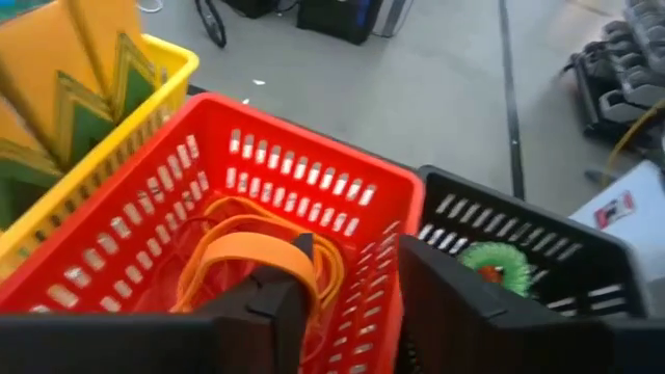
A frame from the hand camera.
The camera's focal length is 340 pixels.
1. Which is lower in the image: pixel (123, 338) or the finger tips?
pixel (123, 338)
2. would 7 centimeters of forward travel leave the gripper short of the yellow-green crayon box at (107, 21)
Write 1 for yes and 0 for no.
0
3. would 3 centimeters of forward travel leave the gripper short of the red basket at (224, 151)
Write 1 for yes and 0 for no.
1
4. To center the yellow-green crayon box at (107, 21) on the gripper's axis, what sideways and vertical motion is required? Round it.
4 inches to the left, 3 inches up
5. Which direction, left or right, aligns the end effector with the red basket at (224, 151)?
left
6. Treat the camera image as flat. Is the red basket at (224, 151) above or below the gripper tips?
above
